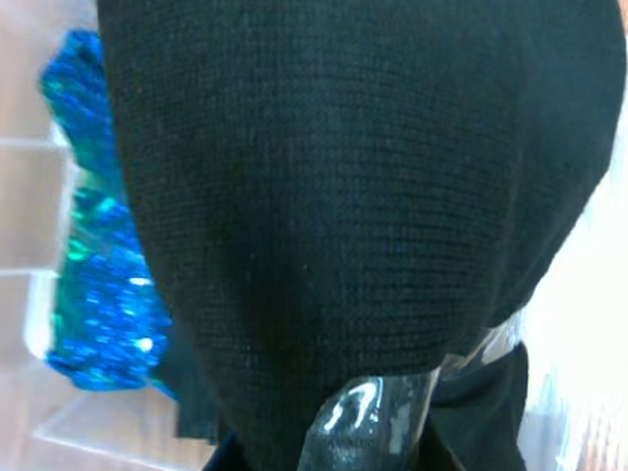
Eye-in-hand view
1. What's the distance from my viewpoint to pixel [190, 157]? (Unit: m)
About 0.068 m
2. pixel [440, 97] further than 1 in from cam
Yes
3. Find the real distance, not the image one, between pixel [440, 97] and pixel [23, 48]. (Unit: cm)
About 35.0 cm
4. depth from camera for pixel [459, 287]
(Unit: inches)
About 2.8 in
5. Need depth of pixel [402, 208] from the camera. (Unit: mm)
About 68 mm
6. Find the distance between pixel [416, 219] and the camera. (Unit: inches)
About 2.7 in
